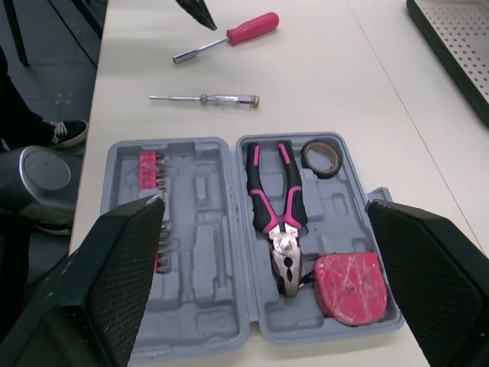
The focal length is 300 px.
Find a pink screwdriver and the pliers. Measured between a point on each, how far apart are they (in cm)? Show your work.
Pink screwdriver: at (265, 23), depth: about 42.2 cm
Pliers: at (286, 256), depth: about 25.8 cm
Offset across the image: about 29.3 cm
Depth offset = 42.2 - 25.8 = 16.4 cm
Distance = sqrt(offset across the image^2 + depth offset^2) = sqrt(29.3^2 + 16.4^2) = 33.6 cm
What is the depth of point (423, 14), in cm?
50.0
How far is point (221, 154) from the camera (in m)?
0.301
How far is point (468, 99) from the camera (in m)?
0.426
